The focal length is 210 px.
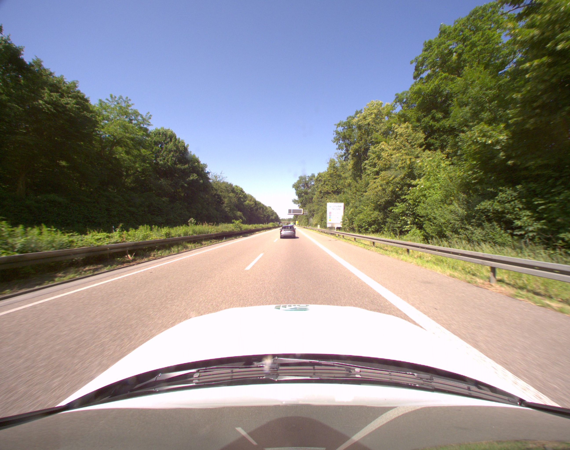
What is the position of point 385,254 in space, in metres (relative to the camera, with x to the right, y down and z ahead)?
(4.59, 1.45, 10.15)

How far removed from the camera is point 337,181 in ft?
183

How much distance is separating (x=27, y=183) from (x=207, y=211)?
130 ft

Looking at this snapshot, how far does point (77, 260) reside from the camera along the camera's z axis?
7.13 m

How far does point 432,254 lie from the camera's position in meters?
8.72

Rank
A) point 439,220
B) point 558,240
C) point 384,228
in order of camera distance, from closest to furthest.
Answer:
point 558,240 → point 439,220 → point 384,228

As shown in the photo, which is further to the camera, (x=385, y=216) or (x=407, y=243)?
(x=385, y=216)

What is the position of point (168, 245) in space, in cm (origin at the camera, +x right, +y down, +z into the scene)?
(-694, 125, 1233)

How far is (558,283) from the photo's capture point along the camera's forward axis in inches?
189

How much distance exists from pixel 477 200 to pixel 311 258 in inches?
274

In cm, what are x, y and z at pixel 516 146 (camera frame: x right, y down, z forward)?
(727, -244, 681)

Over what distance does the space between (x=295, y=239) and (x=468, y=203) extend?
1439 centimetres

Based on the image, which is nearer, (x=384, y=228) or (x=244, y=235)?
(x=384, y=228)

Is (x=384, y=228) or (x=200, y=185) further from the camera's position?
(x=200, y=185)

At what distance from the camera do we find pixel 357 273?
21.5 ft

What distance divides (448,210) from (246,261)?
10.5m

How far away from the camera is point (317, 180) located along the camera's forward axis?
58.3m

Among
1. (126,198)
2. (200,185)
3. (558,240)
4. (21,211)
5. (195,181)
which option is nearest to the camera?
(558,240)

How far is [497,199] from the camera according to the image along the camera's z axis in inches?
311

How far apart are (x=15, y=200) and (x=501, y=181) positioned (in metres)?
35.7

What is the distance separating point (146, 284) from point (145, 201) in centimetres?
4084

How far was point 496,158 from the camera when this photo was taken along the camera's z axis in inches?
344

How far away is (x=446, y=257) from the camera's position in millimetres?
7847
